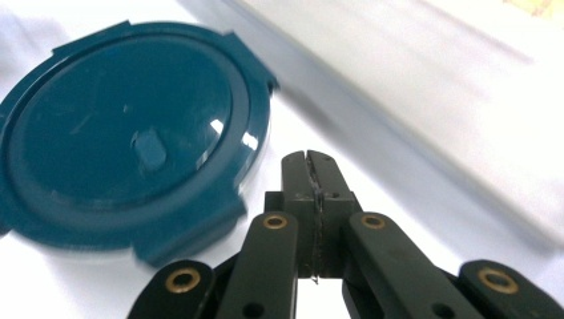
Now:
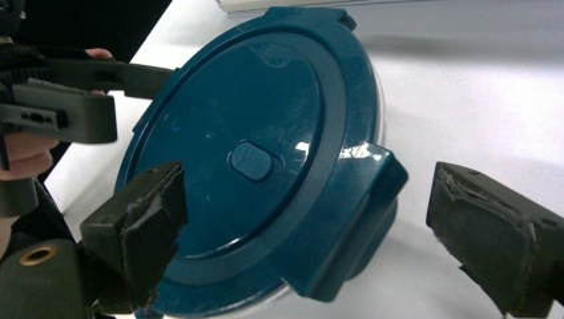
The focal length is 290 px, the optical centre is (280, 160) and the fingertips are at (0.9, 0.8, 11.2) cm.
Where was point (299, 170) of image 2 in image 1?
[180, 178]
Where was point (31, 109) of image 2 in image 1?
out of view
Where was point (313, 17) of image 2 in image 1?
[252, 66]
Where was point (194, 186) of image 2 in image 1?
[94, 140]
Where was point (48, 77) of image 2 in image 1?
out of view
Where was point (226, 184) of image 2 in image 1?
[123, 156]
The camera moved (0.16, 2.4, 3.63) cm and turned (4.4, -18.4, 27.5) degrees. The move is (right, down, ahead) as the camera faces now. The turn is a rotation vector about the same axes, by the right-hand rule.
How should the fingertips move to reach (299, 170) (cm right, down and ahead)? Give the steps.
In image 1: (180, 178)
Lens distortion: small
Corrected for the turn = (180, 178) rotated by (-4.4, 18.4, -27.5) degrees = (297, 220)
Shift in y = 220 - 170 = 50 px
Pixels from centre = 220 - 160 = 60 px
Depth = (focal length * move down - pixels from centre * move ahead) / shift = (290 * 2.4 - 60 * 3.63) / 50 = (696 - 217.8) / 50 = 478.2 / 50 = 9.6 cm
Right of the camera = (x - centre x) * depth / focal length = (299 - 280) * 9.6 / 290 = 0.6 cm
Down from the camera = (y - centre y) * depth / focal length = (170 - 160) * 9.6 / 290 = 0.3 cm
Offset = (right, down, depth) - fingertips = (0.6, 0.3, 9.6) - (0.9, 0.8, 11.2) = (-0.3, -0.5, -1.6) cm
Between the fingers? yes
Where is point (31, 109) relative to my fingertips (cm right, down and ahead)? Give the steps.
In image 1: out of view, so can't triangulate
Depth: about 11.9 cm
Right of the camera: about -10.4 cm
Down from the camera: about -2.1 cm
Offset = (right, down, depth) - fingertips = (-10.4, -2.1, 11.9) - (0.9, 0.8, 11.2) = (-11.3, -2.9, 0.7) cm
Between the fingers? no
